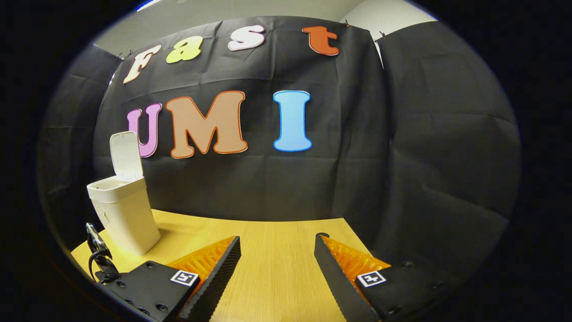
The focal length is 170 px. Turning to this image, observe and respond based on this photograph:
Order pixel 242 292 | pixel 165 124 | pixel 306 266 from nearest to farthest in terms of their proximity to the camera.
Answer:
pixel 242 292 → pixel 306 266 → pixel 165 124

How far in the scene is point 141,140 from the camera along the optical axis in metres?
0.628

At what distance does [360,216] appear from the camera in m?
0.786

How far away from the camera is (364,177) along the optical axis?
0.759 meters

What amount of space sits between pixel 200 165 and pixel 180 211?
1.052 feet

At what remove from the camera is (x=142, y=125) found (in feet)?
2.028

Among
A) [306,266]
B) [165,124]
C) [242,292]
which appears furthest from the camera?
[165,124]

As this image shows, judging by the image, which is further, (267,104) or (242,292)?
(267,104)

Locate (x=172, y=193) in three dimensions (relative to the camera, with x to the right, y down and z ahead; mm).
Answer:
(-584, 171, 695)

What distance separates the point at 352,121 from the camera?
0.725 m

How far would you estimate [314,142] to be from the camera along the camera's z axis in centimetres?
72.4

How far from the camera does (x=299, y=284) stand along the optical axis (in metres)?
0.337

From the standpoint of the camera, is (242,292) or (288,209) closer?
(242,292)

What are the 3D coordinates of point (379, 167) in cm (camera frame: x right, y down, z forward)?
(48.0, 2.6, 75.9)

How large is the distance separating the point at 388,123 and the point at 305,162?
50.9 cm

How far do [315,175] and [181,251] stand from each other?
665 mm

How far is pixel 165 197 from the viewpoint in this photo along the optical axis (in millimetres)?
694

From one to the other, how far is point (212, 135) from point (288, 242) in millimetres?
602

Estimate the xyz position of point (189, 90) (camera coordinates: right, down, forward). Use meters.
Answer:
(-0.451, -0.403, 0.643)

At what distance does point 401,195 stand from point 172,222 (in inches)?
45.74

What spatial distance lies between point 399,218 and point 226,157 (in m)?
0.929

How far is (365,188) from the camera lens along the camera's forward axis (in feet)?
2.516
